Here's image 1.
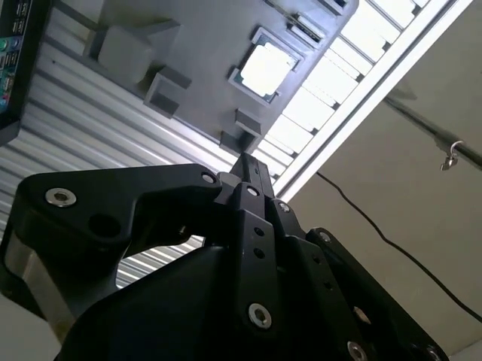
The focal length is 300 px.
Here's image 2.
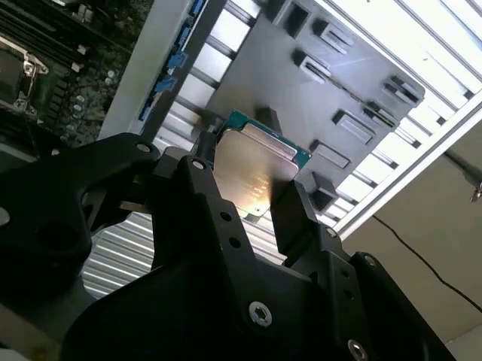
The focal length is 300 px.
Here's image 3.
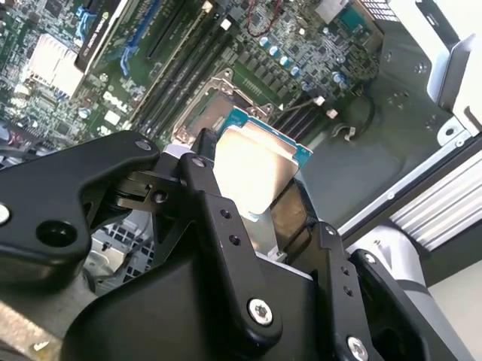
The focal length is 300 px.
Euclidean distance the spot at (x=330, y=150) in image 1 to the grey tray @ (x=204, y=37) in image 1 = 0.205 m.
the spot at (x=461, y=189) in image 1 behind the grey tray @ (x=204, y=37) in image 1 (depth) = 1.082 m.
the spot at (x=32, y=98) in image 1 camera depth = 0.355 m.
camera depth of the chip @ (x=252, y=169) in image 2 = 0.141 m.
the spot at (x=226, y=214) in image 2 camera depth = 0.088 m.
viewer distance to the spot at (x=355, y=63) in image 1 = 0.331 m.
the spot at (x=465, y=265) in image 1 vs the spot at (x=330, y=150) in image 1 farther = The spot at (x=465, y=265) in image 1.
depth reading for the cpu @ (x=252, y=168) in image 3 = 0.144 m.
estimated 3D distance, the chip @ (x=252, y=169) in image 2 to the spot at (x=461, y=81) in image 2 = 0.360 m.
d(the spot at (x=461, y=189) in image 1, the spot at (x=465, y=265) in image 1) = 0.554 m.
